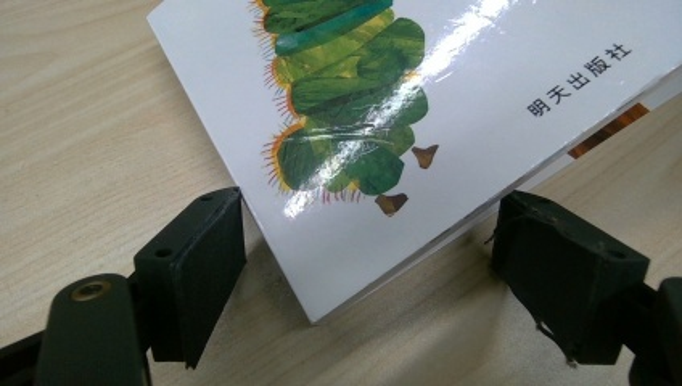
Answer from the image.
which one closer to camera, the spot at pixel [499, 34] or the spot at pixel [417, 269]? Looks like the spot at pixel [499, 34].
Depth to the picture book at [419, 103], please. About 83mm from the camera.
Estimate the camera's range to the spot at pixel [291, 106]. I'd say 90mm.
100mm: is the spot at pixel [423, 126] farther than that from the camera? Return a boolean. False
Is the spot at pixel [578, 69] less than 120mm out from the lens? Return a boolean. True
